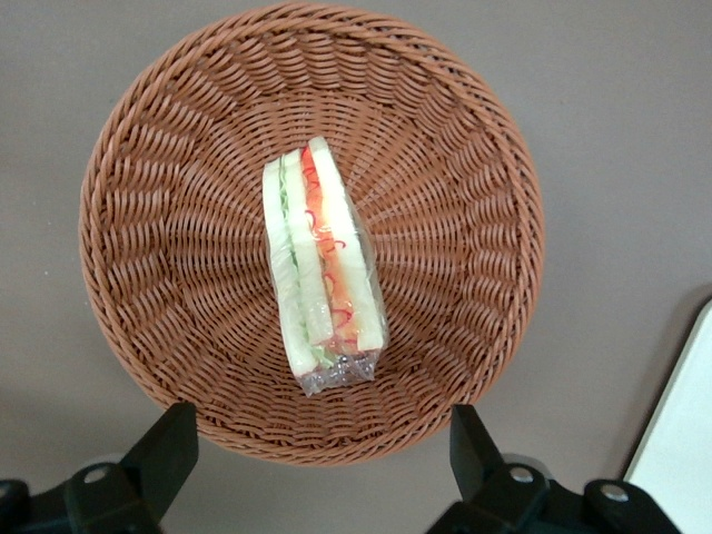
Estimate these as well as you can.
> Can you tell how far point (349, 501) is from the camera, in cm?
36.4 cm
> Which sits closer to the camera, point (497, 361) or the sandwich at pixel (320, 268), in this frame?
the sandwich at pixel (320, 268)
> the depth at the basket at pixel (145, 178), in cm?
28.3 cm
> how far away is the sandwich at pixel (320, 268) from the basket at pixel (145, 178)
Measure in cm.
14.7 cm
